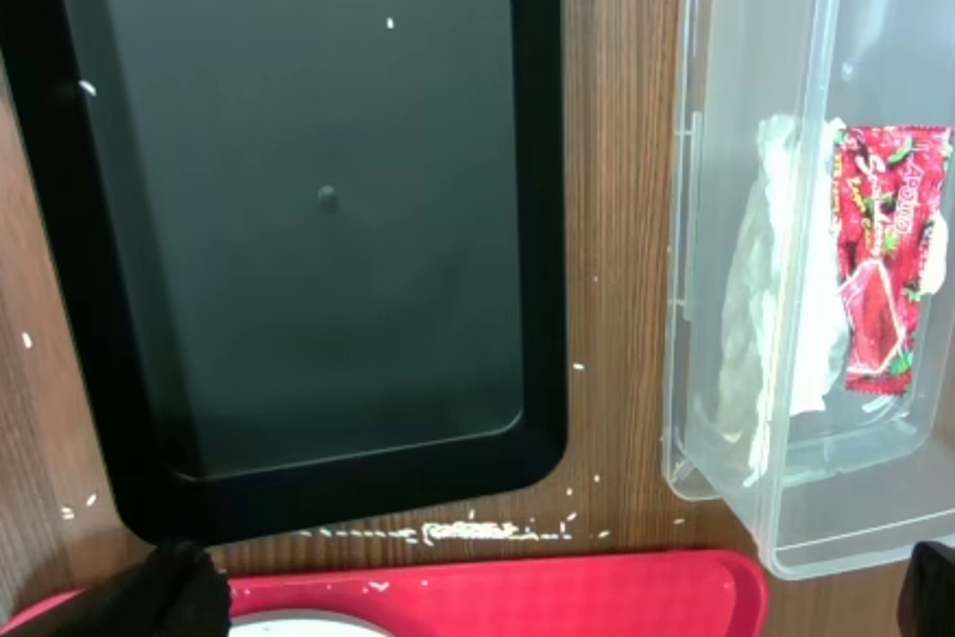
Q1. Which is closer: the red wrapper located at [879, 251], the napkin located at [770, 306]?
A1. The napkin

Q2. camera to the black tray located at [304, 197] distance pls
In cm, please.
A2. 29.4cm

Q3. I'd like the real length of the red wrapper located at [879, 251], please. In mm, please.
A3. 129mm

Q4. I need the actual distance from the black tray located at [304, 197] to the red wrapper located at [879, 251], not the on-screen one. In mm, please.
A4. 267mm

